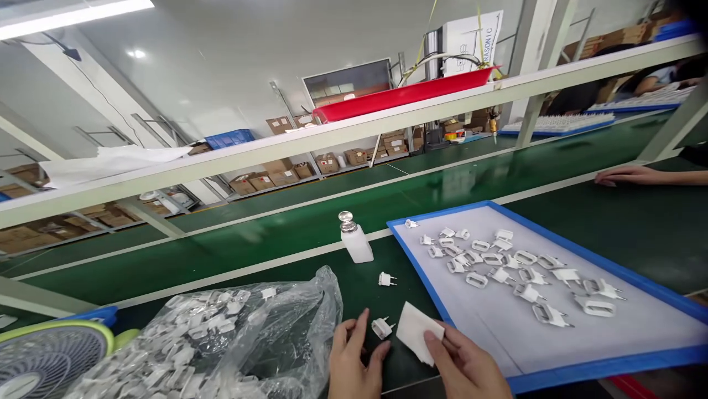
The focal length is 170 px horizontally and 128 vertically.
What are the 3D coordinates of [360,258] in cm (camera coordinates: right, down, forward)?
(2.5, 21.6, 47.0)

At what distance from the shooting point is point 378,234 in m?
0.554

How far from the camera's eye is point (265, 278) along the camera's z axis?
535mm

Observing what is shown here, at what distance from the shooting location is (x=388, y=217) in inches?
56.72

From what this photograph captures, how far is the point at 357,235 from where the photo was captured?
0.427 meters

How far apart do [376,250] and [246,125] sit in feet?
11.535

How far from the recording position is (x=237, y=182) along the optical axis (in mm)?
3312

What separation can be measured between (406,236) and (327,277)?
27.8cm

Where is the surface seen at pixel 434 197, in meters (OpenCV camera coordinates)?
(0.942, -0.006, 1.952)

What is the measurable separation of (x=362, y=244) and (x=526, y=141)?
1221mm

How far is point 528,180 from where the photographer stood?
4.075ft

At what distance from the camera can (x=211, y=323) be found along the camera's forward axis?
40.0cm

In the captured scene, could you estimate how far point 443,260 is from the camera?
16.57 inches

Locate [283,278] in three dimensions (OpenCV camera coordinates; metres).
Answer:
(-0.207, 0.324, 0.530)

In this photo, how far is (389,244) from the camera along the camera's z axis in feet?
1.736
